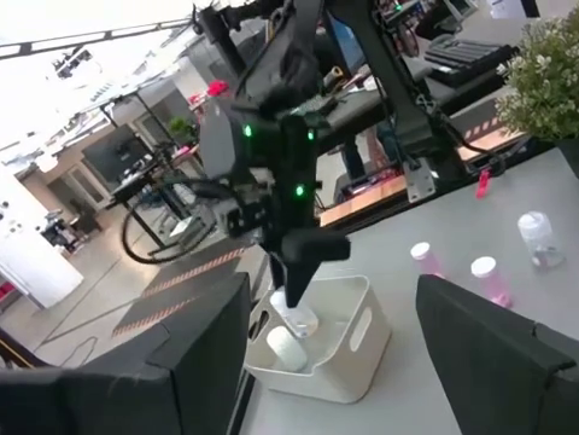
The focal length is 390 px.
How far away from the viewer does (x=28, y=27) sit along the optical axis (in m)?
3.88

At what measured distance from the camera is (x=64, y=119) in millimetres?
4705

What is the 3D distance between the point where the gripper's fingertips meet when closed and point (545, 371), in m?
0.06

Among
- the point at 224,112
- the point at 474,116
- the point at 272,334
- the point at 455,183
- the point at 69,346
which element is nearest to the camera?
the point at 224,112

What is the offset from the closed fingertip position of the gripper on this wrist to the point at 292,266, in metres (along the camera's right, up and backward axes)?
(-0.009, -0.033, -0.314)

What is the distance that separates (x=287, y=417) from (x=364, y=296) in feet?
0.60

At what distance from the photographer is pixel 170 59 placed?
4.93m

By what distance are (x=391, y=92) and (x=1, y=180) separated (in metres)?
5.20

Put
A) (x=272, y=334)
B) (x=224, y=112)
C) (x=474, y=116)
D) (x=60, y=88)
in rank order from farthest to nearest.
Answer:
(x=60, y=88) → (x=474, y=116) → (x=272, y=334) → (x=224, y=112)

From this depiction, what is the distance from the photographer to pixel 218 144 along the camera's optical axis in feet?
1.21

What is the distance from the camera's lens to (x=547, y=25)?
0.45m

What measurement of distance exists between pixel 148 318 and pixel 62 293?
2.35 meters

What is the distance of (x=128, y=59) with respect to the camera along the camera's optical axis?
15.530 ft

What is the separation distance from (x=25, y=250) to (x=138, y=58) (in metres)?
2.62

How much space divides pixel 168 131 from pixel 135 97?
1.793 feet

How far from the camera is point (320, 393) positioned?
18.17 inches

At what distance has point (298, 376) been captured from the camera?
455 mm

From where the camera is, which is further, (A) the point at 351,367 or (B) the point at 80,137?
(B) the point at 80,137

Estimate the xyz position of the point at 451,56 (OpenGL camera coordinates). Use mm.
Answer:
(442, 438, -1048)

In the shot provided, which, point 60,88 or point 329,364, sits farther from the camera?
point 60,88

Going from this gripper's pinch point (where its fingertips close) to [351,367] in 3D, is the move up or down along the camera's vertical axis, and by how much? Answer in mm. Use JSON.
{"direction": "down", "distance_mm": 149}

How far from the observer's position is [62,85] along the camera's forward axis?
14.914 feet

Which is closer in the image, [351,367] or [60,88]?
[351,367]

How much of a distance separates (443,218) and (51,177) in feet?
17.85

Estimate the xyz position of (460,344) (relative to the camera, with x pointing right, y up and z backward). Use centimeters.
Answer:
(3.6, -2.7, -8.1)

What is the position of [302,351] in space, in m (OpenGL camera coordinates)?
(0.018, -0.181, -0.528)

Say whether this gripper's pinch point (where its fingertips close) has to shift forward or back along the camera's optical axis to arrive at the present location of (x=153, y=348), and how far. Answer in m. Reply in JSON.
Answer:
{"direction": "back", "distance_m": 0.044}
